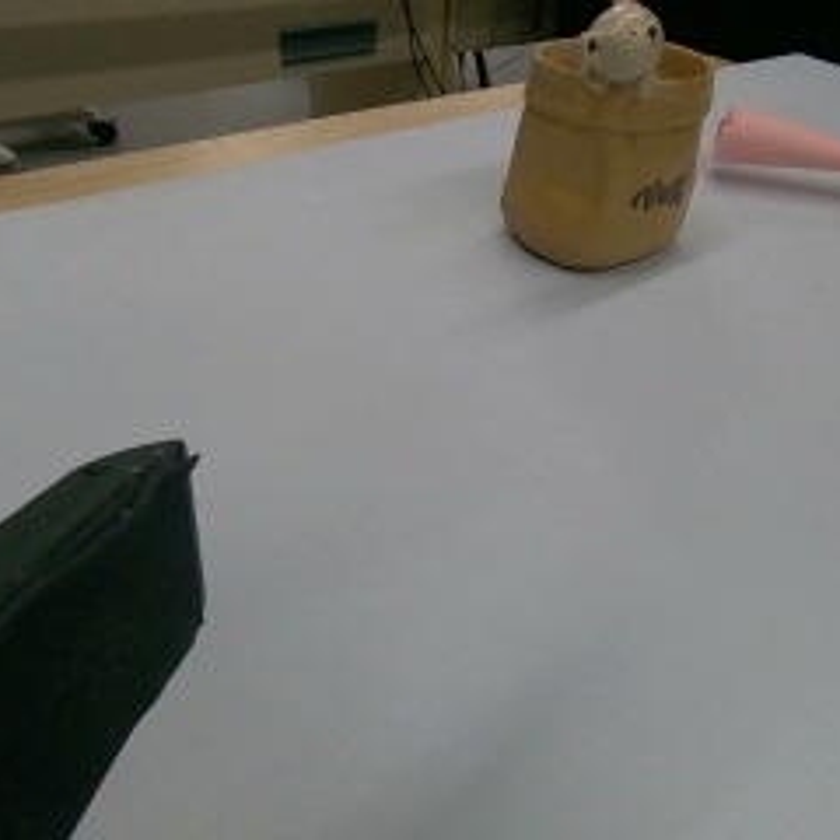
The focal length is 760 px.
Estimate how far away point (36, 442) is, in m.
0.224
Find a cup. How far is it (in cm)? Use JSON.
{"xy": [607, 155], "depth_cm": 29.5}
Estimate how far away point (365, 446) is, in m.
0.233
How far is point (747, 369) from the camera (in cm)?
28.0
